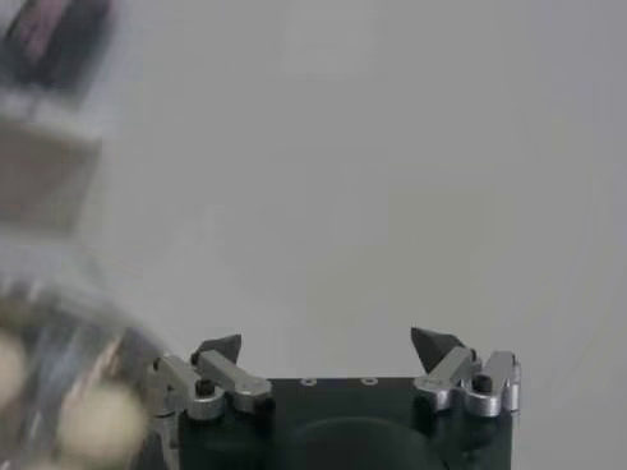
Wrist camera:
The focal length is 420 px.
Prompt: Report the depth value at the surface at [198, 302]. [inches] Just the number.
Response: 26.7

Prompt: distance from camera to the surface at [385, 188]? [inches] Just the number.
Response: 21.5

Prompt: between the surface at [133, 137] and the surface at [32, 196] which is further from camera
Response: surface at [32, 196]

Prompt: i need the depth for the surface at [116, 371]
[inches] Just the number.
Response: 16.0

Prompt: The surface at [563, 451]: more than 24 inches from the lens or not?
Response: no

